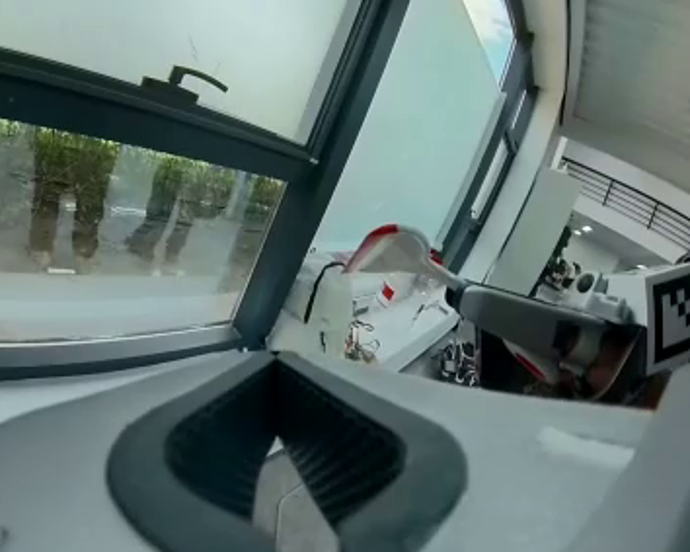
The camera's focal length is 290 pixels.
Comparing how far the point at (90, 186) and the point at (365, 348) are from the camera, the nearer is the point at (90, 186).
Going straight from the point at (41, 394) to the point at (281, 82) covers 104 cm.
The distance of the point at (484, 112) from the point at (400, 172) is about 111 cm.
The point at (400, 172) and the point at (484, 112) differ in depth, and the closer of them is the point at (400, 172).
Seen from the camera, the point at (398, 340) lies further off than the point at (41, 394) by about 111 cm.
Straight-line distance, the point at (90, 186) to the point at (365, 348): 122 cm.
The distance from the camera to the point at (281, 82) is 61 cm.
